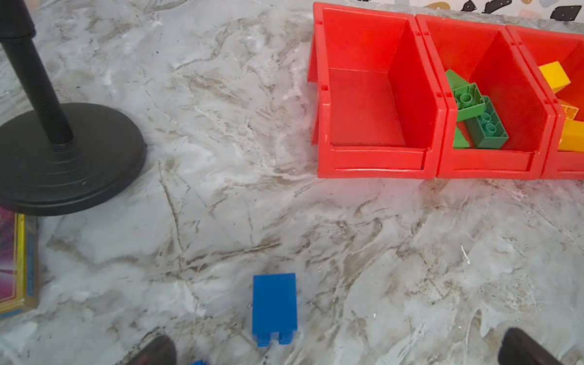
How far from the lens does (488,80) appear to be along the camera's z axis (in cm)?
38.5

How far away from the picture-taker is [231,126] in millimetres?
360

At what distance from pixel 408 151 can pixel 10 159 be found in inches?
13.02

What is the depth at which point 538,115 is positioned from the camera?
306mm

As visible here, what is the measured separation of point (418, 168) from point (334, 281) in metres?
0.13

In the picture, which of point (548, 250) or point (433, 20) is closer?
point (548, 250)

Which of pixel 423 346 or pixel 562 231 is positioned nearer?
pixel 423 346

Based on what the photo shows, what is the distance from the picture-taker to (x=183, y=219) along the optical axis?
1.010ft

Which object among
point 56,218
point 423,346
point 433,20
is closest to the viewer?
point 423,346

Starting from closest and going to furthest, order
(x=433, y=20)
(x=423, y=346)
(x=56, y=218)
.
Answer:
(x=423, y=346) < (x=56, y=218) < (x=433, y=20)

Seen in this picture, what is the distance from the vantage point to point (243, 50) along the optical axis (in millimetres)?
421

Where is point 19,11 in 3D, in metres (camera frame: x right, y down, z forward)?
(-0.164, -0.099, 0.222)

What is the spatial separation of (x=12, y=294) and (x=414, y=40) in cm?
39.6

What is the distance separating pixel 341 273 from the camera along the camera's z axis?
29.0cm

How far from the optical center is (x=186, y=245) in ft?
0.97

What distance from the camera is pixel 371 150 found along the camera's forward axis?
303mm

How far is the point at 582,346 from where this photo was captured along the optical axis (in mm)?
267

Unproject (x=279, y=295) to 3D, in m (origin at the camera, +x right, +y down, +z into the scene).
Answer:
(-0.008, 0.077, 0.248)

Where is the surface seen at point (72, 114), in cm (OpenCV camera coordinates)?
(-19.5, -5.9, 32.5)

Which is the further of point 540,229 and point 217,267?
point 540,229

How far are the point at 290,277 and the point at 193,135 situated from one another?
178 millimetres

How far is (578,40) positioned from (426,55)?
238 mm

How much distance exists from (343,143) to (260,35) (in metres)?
0.19
